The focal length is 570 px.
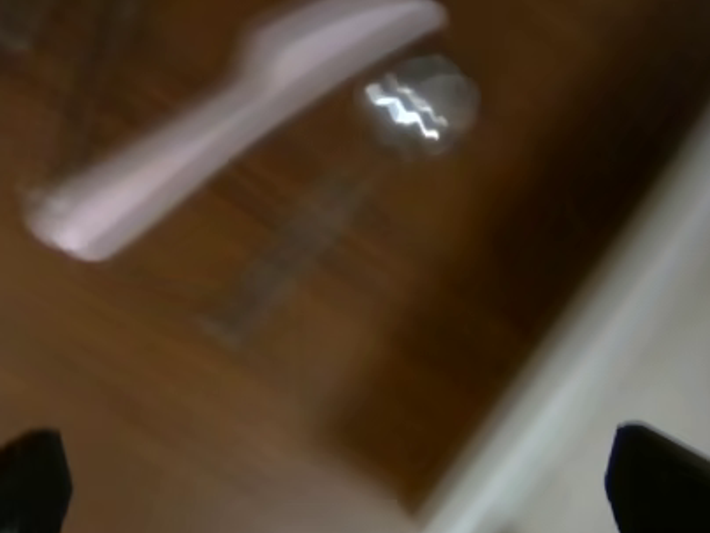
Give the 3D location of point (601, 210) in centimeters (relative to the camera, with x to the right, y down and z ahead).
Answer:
(11.5, -2.6, 26.7)

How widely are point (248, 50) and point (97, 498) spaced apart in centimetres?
19.1

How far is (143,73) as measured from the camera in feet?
0.694

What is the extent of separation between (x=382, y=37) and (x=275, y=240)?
0.093 meters

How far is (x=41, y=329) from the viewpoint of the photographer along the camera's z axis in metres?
0.217

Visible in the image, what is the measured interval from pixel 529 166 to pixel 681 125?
0.081 m

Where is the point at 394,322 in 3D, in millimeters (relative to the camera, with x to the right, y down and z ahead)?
(17, 25, 252)

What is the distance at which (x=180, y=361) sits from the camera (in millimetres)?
232

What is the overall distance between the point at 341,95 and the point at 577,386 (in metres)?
0.177

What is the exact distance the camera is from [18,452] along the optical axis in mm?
82

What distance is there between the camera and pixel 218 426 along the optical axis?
0.240 m

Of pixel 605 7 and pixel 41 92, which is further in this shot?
pixel 605 7

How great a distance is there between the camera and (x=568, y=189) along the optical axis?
26.2 cm

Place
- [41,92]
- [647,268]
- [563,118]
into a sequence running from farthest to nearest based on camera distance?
[647,268] > [563,118] > [41,92]

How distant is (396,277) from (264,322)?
0.060 metres

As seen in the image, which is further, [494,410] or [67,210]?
[494,410]

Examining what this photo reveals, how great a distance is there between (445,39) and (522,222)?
8.7 cm

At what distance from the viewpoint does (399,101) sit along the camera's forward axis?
23.7 cm

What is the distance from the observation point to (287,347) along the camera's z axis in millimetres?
242

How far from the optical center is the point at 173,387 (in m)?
0.233

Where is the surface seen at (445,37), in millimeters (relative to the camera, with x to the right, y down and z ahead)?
(38, -96, 237)

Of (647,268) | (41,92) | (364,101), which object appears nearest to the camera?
(41,92)

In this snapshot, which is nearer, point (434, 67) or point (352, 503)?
point (434, 67)
